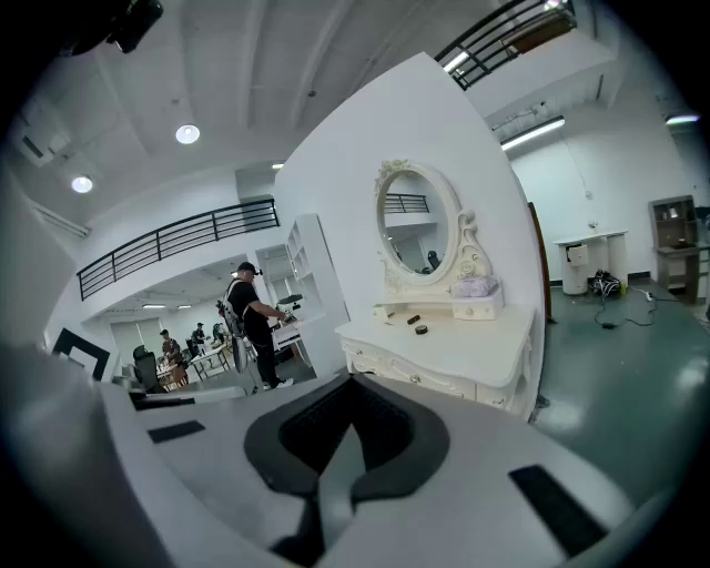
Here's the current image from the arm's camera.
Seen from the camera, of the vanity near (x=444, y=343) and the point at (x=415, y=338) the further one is the point at (x=415, y=338).
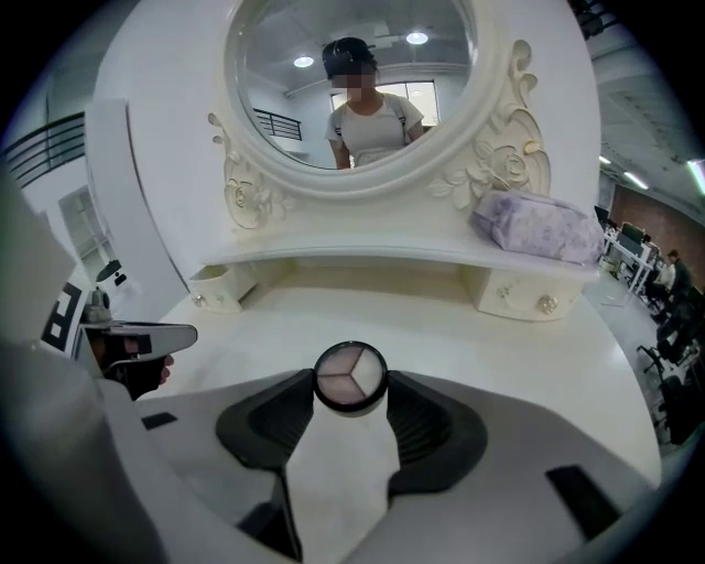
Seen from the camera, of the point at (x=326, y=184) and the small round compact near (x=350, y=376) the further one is the point at (x=326, y=184).
